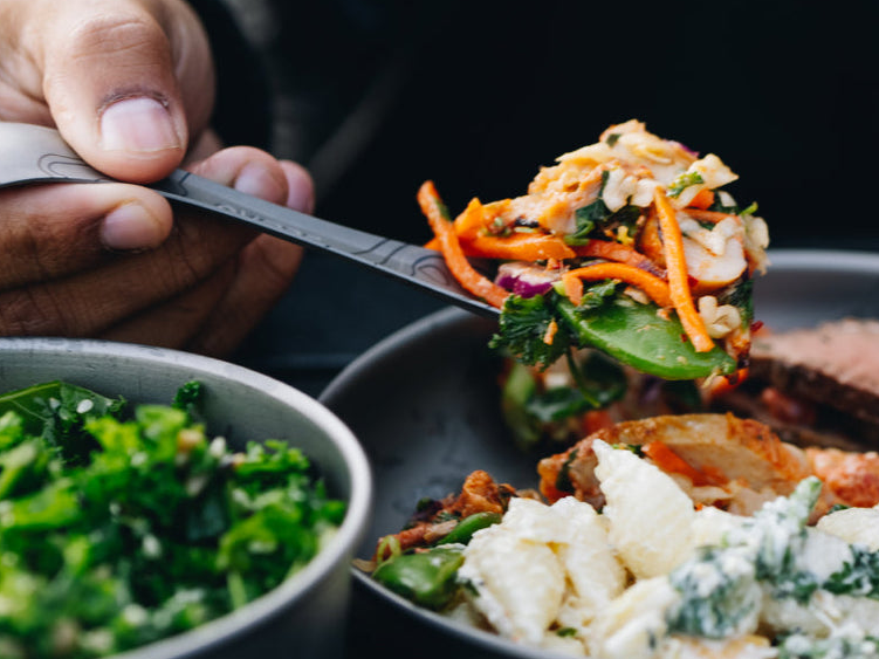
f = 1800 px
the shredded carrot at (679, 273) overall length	3.3 cm
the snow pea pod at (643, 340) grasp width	1.3 cm
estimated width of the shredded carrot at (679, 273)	0.3 cm
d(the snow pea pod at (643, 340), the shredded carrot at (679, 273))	1.5 cm
